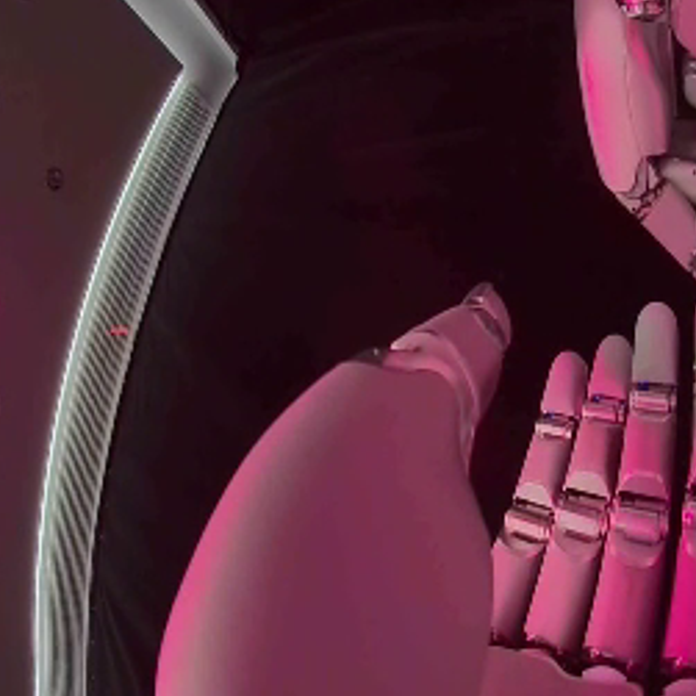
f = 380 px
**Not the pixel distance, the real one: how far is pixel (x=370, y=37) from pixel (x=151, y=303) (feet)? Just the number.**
3.8

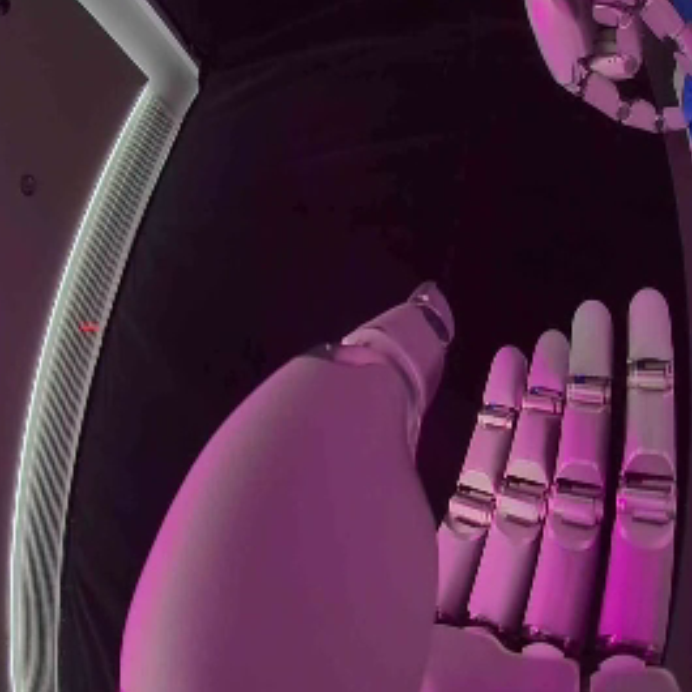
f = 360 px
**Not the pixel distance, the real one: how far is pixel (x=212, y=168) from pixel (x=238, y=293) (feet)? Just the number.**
2.0

